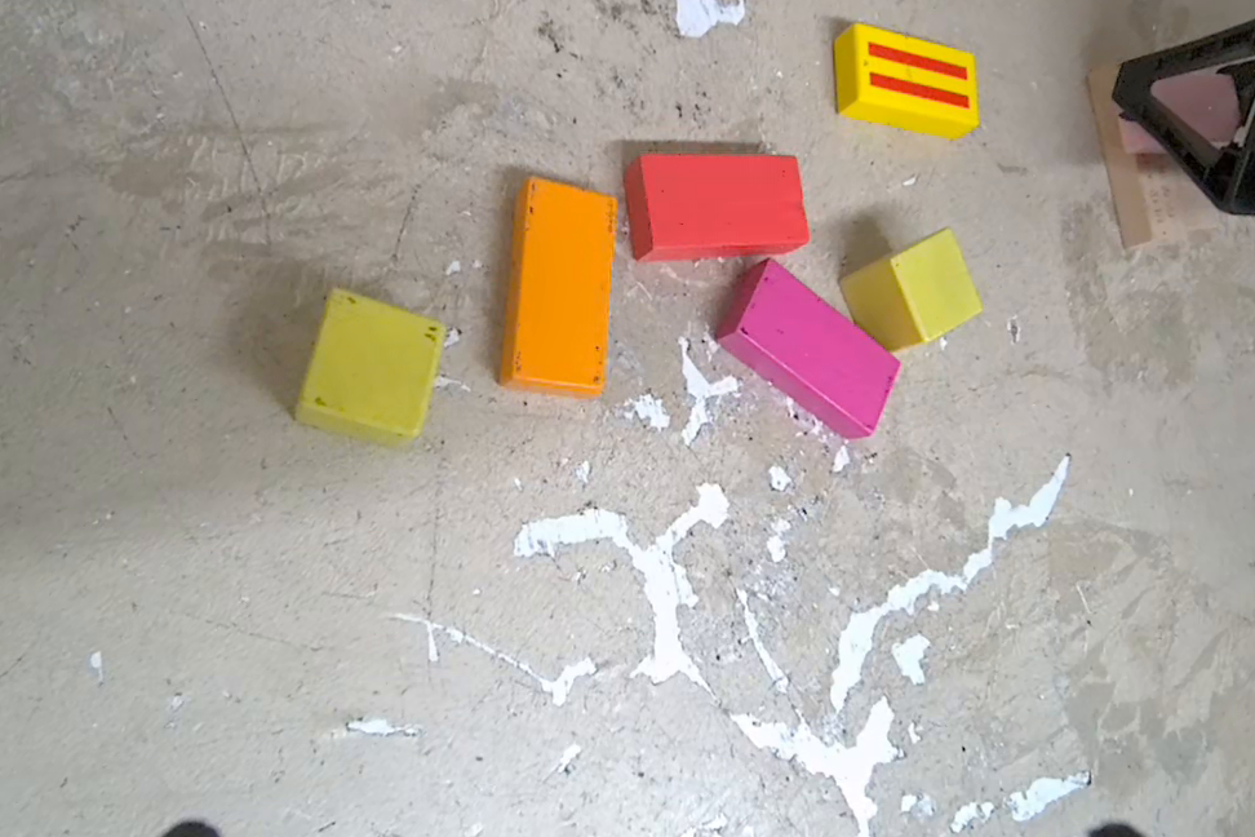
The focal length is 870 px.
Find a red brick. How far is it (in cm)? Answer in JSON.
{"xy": [714, 206], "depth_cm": 28.0}
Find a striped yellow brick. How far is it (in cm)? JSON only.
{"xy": [905, 83], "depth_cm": 32.4}
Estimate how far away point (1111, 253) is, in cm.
37.9
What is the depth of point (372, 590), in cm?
23.6
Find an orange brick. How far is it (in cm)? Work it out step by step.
Position in the image: (555, 284)
Edges: (550, 391), (571, 185)
Size in the image = sqrt((571 - 550)^2 + (391 - 185)^2) = 207 px
Actual size: about 5.8 cm
Distance = focal length * actual size / size in the image = 870 * 5.8 / 207 = 24.4 cm
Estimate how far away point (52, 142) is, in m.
0.220
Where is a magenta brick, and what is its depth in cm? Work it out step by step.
Position in the image: (806, 346)
Edges: (734, 292), (885, 408)
Size in the image = sqrt((885 - 734)^2 + (408 - 292)^2) = 190 px
Actual size: about 6.4 cm
Distance = focal length * actual size / size in the image = 870 * 6.4 / 190 = 29.3 cm
